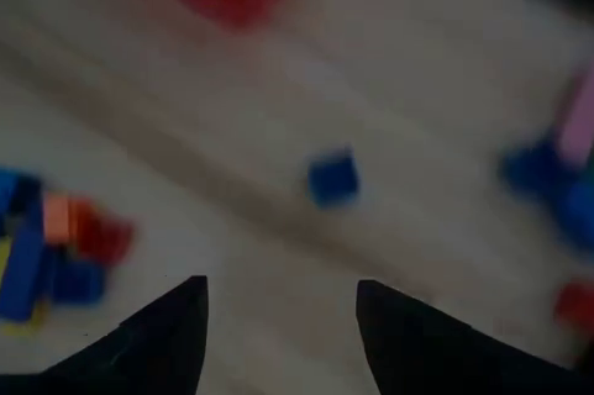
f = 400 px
The estimated width of the single blue cube at (332, 175) is 0.036 metres.
The distance from the camera to the single blue cube at (332, 175) is 0.296 metres.
